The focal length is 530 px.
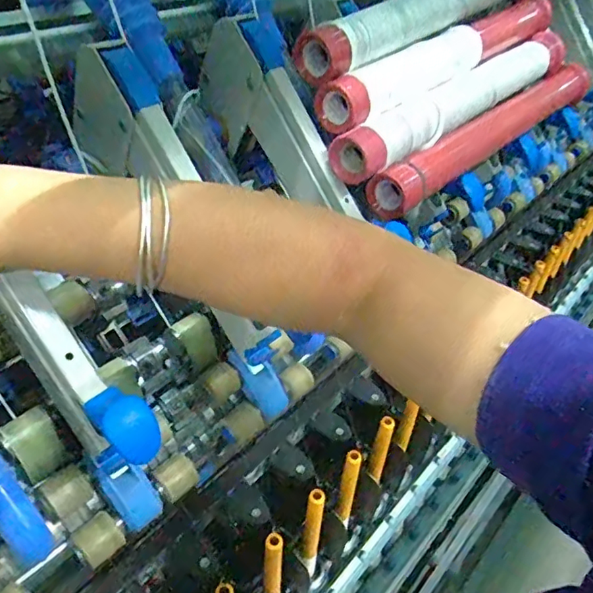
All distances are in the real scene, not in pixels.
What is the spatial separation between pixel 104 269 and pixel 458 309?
0.190 m

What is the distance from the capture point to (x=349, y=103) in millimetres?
467

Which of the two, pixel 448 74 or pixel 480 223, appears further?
pixel 480 223

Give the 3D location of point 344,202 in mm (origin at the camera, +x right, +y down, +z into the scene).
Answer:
(45, -87, 493)

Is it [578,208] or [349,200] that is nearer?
[349,200]

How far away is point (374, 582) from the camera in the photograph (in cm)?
80.8

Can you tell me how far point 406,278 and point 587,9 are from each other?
0.999 metres

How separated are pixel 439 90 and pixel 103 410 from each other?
49.2 cm

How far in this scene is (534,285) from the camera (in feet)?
2.969

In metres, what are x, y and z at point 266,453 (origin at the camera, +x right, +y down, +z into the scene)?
(-0.035, 0.179, 0.597)

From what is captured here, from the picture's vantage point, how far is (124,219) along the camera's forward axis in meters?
0.278

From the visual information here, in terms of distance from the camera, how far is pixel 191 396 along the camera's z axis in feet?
1.481

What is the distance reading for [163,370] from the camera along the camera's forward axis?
0.444 m

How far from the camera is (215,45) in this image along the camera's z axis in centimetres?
49.9

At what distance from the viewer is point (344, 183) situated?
488 millimetres

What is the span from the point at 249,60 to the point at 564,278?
0.922 meters

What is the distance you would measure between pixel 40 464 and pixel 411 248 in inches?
11.32

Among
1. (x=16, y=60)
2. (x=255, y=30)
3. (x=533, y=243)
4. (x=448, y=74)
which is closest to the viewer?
(x=16, y=60)

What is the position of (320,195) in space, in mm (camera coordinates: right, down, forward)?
(23, -94, 496)

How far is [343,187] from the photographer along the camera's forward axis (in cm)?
48.8

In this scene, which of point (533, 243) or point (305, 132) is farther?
point (533, 243)

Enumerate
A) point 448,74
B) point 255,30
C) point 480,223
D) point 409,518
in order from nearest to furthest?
point 255,30
point 448,74
point 480,223
point 409,518

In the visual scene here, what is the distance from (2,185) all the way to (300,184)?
283 mm
